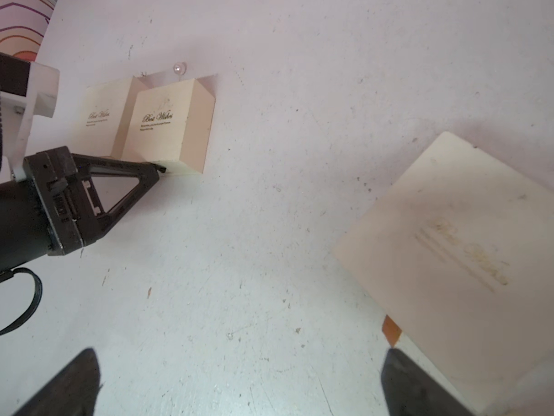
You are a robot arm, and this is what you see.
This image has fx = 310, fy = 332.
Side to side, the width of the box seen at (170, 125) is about 3.4 in.
